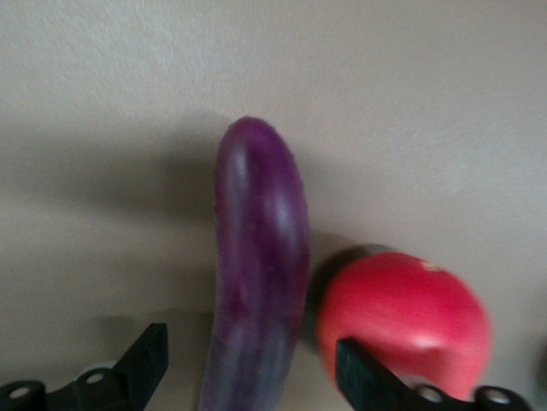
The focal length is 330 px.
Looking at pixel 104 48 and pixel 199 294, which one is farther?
pixel 199 294

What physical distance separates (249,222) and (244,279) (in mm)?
23

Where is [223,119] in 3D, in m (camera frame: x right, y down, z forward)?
(-0.024, -0.041, 0.151)

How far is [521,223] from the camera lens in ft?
0.753

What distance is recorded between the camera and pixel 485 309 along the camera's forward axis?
0.800 feet

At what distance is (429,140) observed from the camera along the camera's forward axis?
187mm

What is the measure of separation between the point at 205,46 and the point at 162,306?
0.124 m

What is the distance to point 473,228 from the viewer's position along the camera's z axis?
0.217 metres

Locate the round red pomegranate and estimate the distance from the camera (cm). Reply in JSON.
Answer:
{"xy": [402, 317], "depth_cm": 13.2}

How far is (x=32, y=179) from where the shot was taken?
135 millimetres

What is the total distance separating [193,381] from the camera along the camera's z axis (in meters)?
0.182

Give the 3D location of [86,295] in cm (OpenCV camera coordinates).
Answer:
(-8.9, 4.1, 15.4)

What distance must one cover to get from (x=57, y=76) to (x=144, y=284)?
3.80 inches

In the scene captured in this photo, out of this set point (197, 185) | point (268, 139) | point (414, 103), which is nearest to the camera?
point (268, 139)

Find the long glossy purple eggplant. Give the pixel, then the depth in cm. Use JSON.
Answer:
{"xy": [255, 291], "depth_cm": 12.7}

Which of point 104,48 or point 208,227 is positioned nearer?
point 104,48

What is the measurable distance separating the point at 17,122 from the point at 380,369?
0.537ft

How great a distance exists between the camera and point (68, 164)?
0.138 metres

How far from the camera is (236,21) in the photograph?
0.142 meters
